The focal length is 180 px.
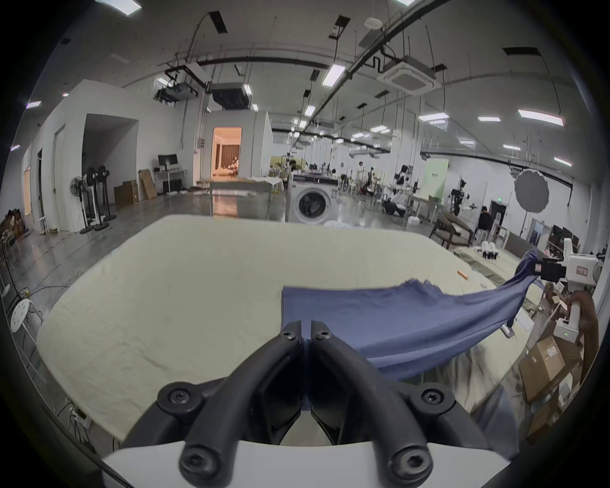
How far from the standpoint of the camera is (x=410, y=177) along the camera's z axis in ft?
20.804

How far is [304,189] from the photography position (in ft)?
7.024

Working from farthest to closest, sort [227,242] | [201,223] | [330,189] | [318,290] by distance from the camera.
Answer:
[330,189]
[201,223]
[227,242]
[318,290]

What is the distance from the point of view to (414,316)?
0.464 meters

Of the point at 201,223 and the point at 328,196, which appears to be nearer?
the point at 201,223

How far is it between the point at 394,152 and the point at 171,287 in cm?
819.4

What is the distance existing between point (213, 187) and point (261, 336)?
205.5 cm

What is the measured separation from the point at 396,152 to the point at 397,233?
22.542 ft

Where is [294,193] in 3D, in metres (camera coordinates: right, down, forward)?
(-0.141, -0.623, 2.148)

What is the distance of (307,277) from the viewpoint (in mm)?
612

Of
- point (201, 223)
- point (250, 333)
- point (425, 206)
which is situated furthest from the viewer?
point (425, 206)

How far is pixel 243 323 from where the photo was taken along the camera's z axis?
0.392m

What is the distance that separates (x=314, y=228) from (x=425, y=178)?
19.345ft

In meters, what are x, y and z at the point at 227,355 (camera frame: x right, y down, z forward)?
(-0.160, 0.229, 0.304)

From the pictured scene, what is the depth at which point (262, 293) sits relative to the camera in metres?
0.506

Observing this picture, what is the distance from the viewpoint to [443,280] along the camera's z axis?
2.200 ft

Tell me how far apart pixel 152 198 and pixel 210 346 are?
5.764 m

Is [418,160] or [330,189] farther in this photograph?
[418,160]

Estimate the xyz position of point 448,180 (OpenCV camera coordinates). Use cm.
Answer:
(435.3, -195.5, 412.7)

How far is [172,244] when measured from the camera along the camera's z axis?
2.212ft

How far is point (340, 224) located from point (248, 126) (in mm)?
6262

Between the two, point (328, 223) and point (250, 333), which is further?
point (328, 223)

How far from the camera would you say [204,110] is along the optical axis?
4719 millimetres
